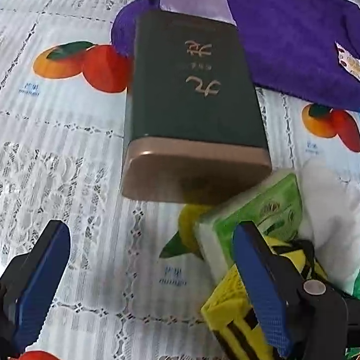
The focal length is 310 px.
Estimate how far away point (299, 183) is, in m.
0.180
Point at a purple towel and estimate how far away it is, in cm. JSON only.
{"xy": [288, 34], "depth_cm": 33.2}
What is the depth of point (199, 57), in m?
0.188
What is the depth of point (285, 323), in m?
0.064
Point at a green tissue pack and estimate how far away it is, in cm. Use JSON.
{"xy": [258, 210], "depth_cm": 16.6}
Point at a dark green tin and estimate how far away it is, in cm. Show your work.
Position in the image: (192, 99)
Endpoints: (126, 104), (260, 111)
Span in the image = √((260 - 126)² + (111 - 104)²) = 134 px
Actual span ≈ 7.9 cm
Distance = focal length × actual span / span in the image = 310 × 7.9 / 134 = 18.3 cm
